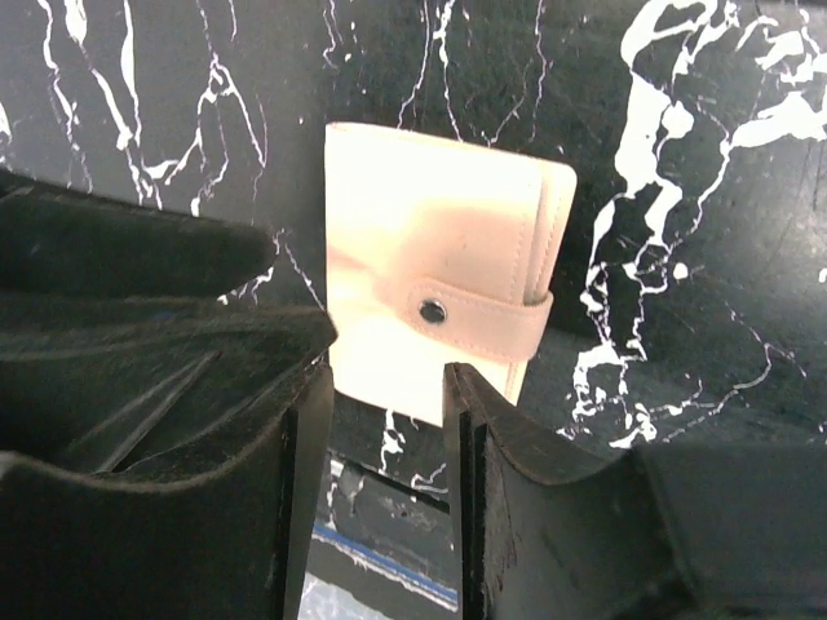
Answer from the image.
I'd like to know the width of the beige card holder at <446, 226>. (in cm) Roughly 7.8 centimetres
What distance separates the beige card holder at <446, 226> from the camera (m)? Roughly 0.154 metres
